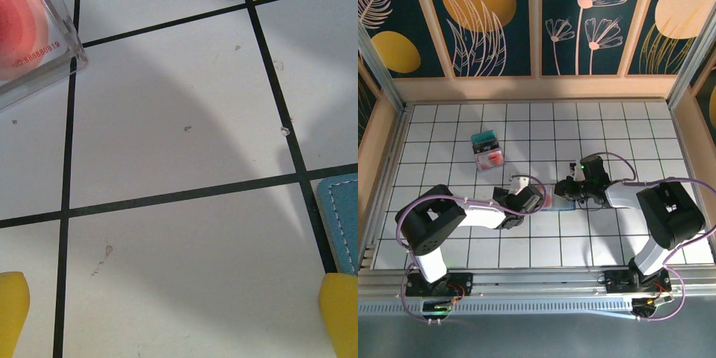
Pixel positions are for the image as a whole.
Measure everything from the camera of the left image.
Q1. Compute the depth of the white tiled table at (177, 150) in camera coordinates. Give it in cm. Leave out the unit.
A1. 12.9

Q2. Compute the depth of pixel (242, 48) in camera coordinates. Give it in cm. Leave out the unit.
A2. 14.5

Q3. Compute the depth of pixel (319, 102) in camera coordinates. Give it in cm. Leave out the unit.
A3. 12.6

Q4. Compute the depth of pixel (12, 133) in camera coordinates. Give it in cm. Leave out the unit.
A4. 15.0

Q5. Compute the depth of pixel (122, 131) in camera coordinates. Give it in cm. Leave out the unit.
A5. 13.8

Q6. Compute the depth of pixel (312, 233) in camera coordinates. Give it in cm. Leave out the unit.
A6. 10.7

